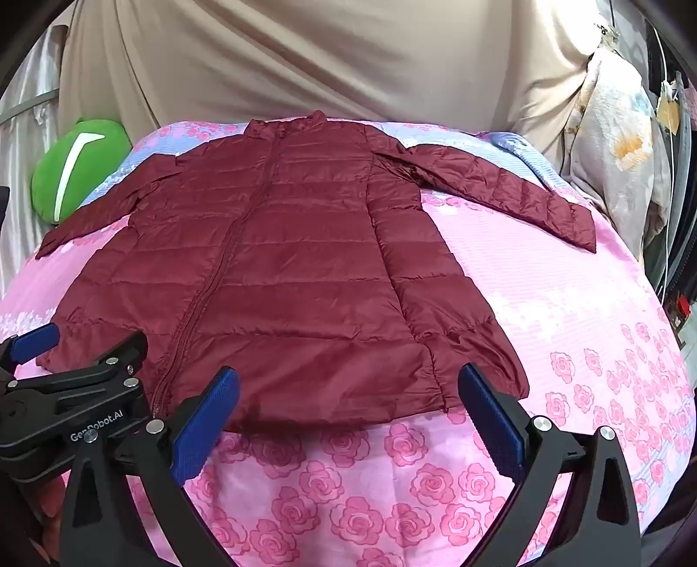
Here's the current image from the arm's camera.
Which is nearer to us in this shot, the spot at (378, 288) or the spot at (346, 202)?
In the depth comparison of the spot at (378, 288) and the spot at (346, 202), the closer one is the spot at (378, 288).
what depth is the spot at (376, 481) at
The distance from the camera to the spot at (376, 481) is 14 cm.
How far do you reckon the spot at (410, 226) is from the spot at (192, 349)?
The distance of the spot at (410, 226) from the spot at (192, 349) is about 22 cm.
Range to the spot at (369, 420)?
Along the camera's viewing axis, the spot at (369, 420) is 13 cm out.
